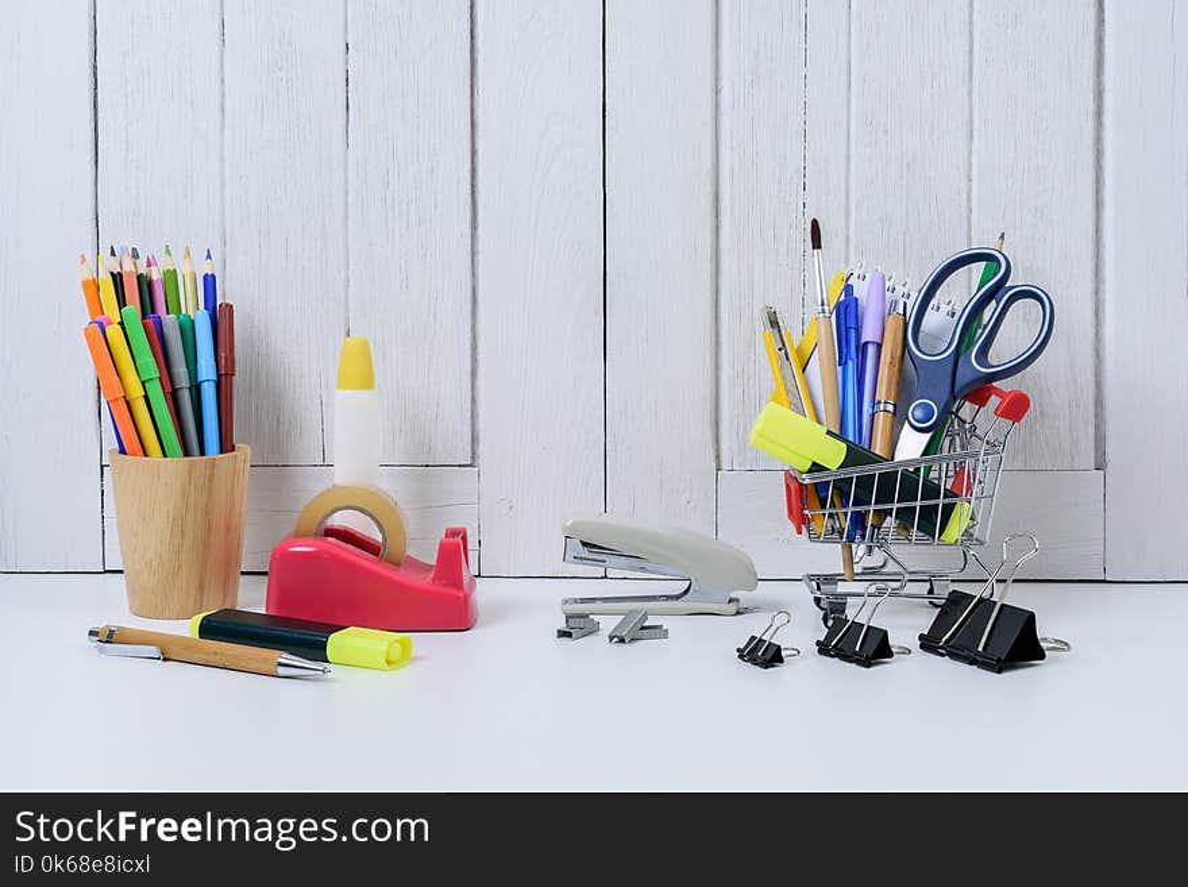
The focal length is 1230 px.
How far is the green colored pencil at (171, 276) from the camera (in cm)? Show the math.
Edges: (167, 246), (174, 314)
Physical size parallel to the image plane ≈ 5.0 cm
Apparent size = √((174 - 167)² + (314 - 246)²) = 68 px
Distance from the camera = focal length × physical size / apparent size = 1230 × 5.0 / 68 = 90.4 cm
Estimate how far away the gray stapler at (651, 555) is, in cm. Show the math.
Edges: (567, 561), (753, 561)
Physical size parallel to the image plane ≈ 13.2 cm
Apparent size = 753 - 567 = 186 px
Distance from the camera = focal length × physical size / apparent size = 1230 × 13.2 / 186 = 87.3 cm
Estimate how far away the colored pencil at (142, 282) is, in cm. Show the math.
Edges: (135, 247), (146, 317)
Physical size parallel to the image plane ≈ 5.1 cm
Apparent size = √((146 - 135)² + (317 - 247)²) = 71 px
Distance from the camera = focal length × physical size / apparent size = 1230 × 5.1 / 71 = 88.4 cm
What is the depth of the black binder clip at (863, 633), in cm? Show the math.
Edges: (818, 654), (888, 589)
Physical size parallel to the image plane ≈ 5.9 cm
Apparent size = √((888 - 818)² + (654 - 589)²) = 96 px
Distance from the camera = focal length × physical size / apparent size = 1230 × 5.9 / 96 = 75.6 cm
